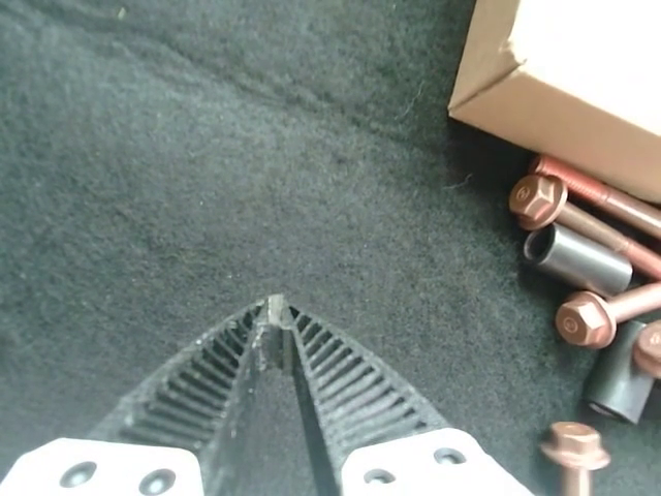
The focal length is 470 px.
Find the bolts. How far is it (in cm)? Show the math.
Location: (537, 197)
Endpoints: (517, 214), (562, 181)
Apparent size = sqrt((562 - 517)^2 + (214 - 181)^2) = 56 px
True size: about 1.7 cm
Distance from the camera = focal length * true size / apparent size = 470 * 1.7 / 56 = 14.3 cm
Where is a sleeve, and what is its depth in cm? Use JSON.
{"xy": [578, 259], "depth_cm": 14.6}
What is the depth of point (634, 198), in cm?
16.2
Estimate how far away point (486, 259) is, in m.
0.150
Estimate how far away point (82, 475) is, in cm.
7.1
